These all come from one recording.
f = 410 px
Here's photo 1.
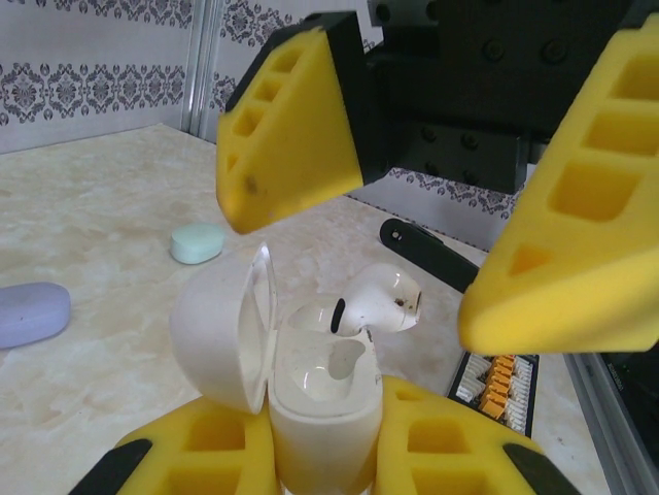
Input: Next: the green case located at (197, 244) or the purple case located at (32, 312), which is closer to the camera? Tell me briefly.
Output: That's the purple case.
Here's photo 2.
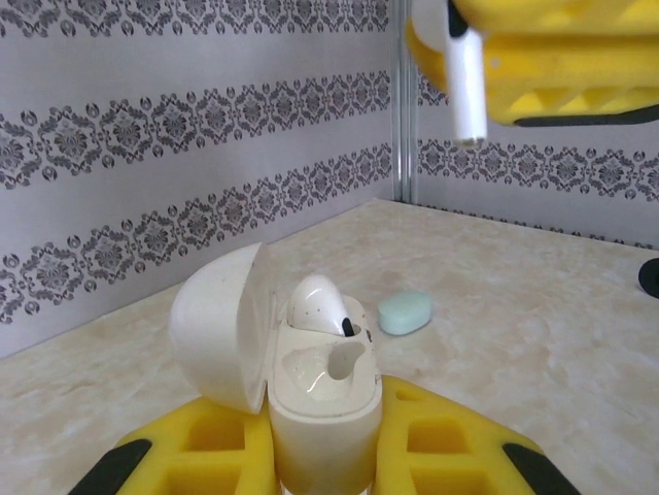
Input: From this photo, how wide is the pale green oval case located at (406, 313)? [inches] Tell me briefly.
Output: About 2.2 in.
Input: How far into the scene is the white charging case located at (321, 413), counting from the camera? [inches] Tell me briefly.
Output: Its depth is about 2.6 in.
